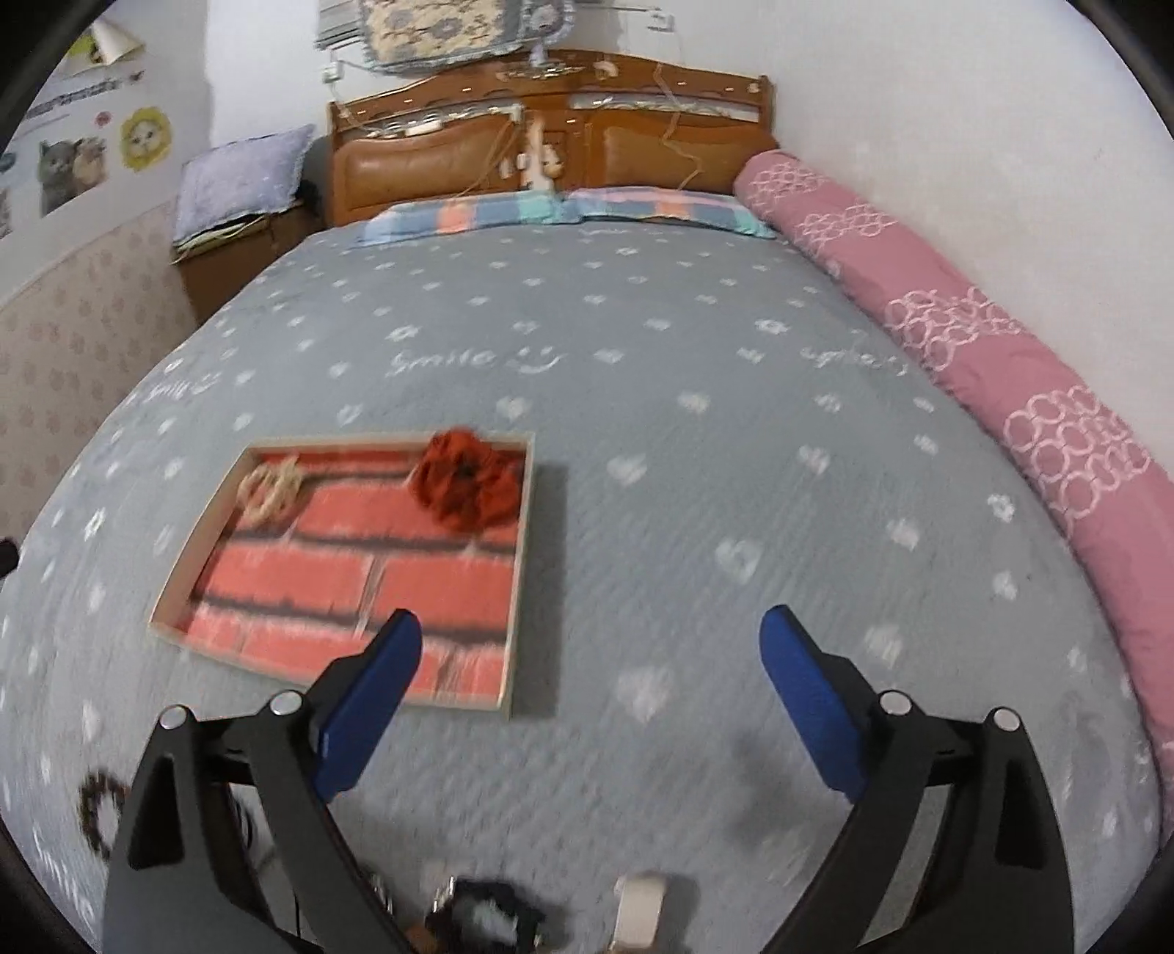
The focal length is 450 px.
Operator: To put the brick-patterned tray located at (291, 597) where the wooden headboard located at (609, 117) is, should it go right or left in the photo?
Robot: right
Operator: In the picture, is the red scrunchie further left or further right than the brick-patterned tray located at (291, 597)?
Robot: right
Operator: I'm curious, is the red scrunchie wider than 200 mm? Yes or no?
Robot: no
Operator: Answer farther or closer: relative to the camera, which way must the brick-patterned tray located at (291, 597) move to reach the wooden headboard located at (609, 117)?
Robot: farther
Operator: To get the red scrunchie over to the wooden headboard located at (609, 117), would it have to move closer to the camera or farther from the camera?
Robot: farther
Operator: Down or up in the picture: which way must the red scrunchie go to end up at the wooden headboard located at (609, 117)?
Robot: up
